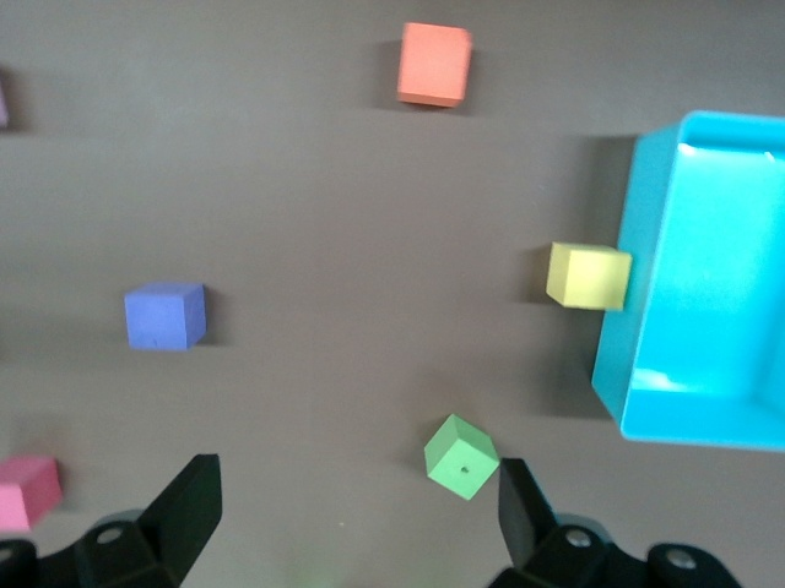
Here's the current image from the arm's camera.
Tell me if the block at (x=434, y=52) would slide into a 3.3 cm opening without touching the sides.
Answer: Nope
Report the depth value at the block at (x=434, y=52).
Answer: About 43.7 cm from the camera.
